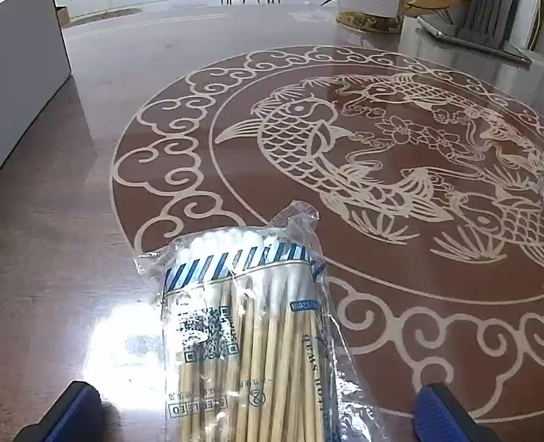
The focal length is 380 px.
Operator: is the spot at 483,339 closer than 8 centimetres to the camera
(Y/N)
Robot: N
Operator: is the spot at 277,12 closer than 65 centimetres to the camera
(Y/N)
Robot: Y
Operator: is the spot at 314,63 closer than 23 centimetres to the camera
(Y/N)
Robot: N
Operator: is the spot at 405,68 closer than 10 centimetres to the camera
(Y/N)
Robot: N
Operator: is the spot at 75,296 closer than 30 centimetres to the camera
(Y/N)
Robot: Y
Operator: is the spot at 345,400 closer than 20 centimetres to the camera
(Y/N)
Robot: Y
